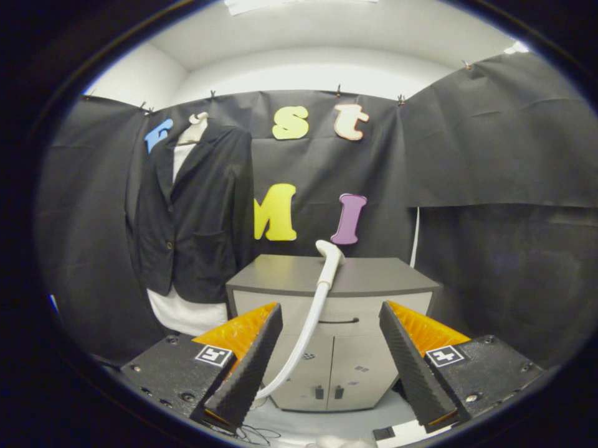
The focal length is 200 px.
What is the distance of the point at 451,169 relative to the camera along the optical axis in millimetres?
559

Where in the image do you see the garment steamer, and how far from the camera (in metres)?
[312, 321], 0.374 metres

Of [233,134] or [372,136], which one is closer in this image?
[233,134]

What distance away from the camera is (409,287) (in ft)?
1.344

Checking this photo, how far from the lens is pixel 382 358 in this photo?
0.447 metres

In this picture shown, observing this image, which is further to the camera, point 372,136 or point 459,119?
point 372,136

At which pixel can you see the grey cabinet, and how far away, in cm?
(371, 275), 52.0 cm

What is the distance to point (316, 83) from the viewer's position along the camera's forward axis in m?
0.950

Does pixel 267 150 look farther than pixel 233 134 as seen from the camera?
Yes

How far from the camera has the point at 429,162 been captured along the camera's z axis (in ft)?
2.284

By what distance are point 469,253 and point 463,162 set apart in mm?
393

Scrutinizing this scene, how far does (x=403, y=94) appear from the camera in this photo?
84.5cm

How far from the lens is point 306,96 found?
957 mm

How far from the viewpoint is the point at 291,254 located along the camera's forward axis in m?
1.012

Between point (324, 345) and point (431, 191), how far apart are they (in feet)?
2.567

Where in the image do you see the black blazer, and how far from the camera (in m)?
[195, 214], 0.537 m

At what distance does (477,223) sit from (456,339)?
69.5 centimetres

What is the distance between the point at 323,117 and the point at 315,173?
39.3 cm

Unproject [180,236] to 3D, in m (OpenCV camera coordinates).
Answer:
(-0.363, 0.039, 0.530)

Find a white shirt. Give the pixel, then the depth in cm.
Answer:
(186, 313), 53.0 cm

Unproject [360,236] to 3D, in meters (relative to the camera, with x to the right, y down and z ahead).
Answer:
(0.328, 0.079, 1.045)
